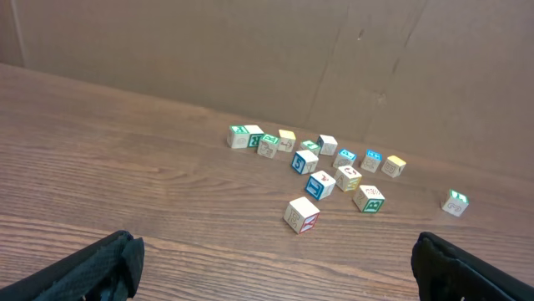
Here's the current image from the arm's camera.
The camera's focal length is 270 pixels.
### A pointer held at the wooden cube located at (368, 199) should indicate the teal-faced cube located at (269, 141). Which way in the image does it aim horizontally, left or right? Return JSON.
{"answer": "left"}

### Sliding the wooden cube located at (368, 199) straight sideways out of the frame, which way is the longer trip, left or right? Return JSON.
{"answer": "left"}

